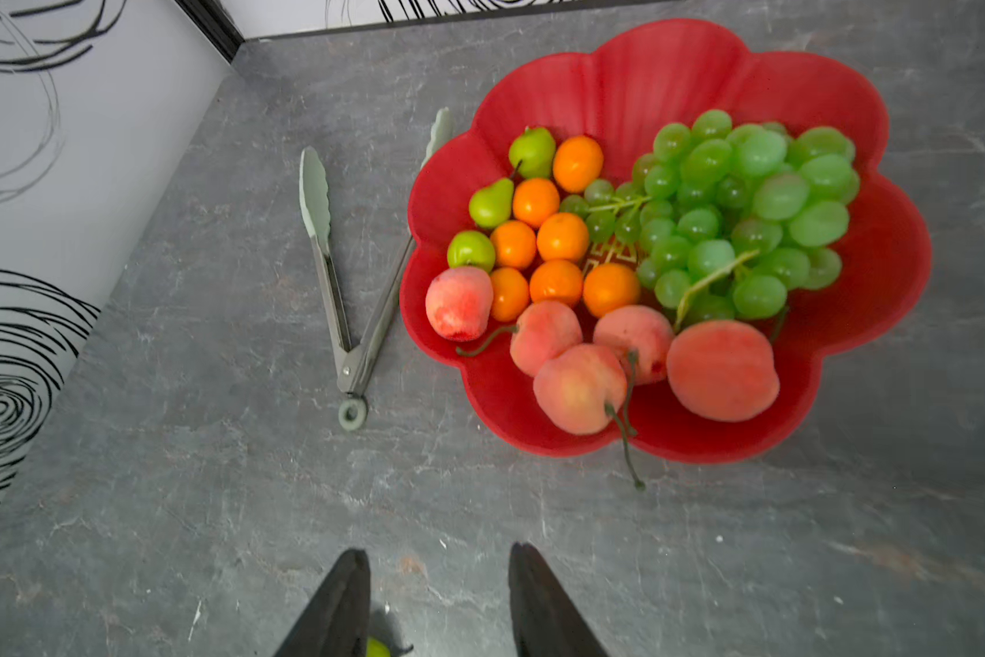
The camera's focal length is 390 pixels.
If the pink-orange peach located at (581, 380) were put where the green pear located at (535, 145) is and the green pear where the pink-orange peach is, would the green pear be moving toward the camera? Answer in JSON.

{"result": "yes"}

Would it be correct to say the pink-orange peach sits farther from the lens than the green pear? Answer in JSON.

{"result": "no"}

If the picture were flipped upside down, would the pink-orange peach be below the green pear? Answer in JSON.

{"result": "no"}

